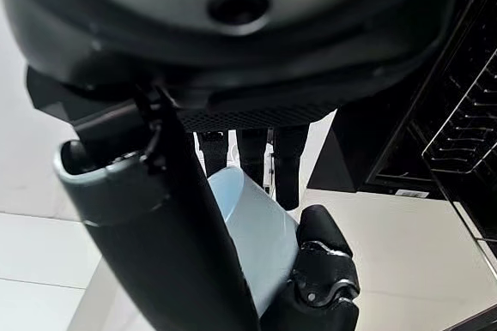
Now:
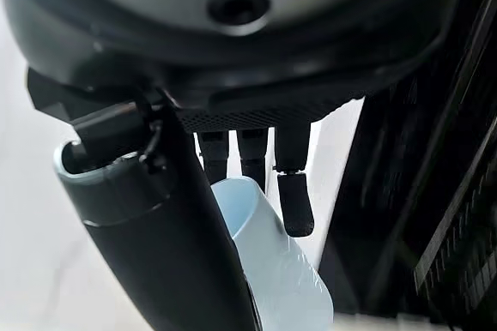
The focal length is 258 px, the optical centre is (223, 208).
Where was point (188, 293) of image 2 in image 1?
on the gripper
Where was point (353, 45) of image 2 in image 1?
on the gripper
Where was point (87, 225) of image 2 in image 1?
on the gripper
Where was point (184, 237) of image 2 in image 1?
on the gripper
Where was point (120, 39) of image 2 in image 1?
on the gripper
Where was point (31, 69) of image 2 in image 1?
on the gripper
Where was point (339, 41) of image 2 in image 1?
on the gripper
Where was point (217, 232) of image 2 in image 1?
on the gripper
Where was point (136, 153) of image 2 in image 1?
on the gripper
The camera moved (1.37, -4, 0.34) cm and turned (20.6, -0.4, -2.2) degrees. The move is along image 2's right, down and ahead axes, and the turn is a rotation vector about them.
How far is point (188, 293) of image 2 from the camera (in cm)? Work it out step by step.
Same point in image 1: it moves with the camera, so can't triangulate
Estimated depth ≈ 7.0 cm
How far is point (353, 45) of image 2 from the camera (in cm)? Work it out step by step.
Same point in image 1: it moves with the camera, so can't triangulate
Estimated depth ≈ 4.5 cm
